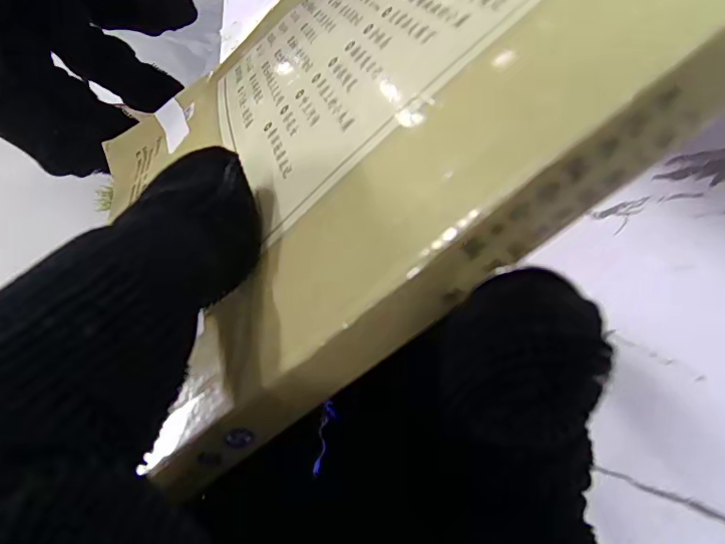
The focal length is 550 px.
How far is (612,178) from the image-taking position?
0.08m

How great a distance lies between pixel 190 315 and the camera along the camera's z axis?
0.08 metres

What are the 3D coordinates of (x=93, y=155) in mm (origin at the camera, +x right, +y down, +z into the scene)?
(-115, -51, 219)

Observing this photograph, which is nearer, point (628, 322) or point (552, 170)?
point (552, 170)

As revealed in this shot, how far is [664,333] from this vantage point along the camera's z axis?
194 mm

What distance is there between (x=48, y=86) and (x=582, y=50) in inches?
7.73

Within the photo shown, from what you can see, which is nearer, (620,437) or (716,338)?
(716,338)

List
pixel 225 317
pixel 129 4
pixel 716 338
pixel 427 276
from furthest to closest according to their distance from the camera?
1. pixel 129 4
2. pixel 716 338
3. pixel 225 317
4. pixel 427 276

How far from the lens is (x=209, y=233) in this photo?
0.09 meters

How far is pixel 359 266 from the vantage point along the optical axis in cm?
8.7

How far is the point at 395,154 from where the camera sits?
97mm

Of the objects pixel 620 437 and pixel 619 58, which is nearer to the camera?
pixel 619 58

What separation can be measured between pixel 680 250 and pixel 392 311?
14.0 centimetres

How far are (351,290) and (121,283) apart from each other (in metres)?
0.03

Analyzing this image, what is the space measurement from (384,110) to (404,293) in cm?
4.4

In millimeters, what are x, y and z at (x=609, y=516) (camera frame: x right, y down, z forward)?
(87, 88, 217)

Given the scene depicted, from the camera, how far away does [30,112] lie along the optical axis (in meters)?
0.20

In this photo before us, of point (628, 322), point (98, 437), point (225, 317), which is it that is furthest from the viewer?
point (628, 322)

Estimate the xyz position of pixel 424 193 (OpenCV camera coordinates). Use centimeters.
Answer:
(0.9, -1.2, 8.7)

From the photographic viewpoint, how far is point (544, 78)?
8.5 cm

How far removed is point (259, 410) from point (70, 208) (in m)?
0.91

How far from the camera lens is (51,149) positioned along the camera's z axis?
210 mm

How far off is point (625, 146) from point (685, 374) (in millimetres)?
139
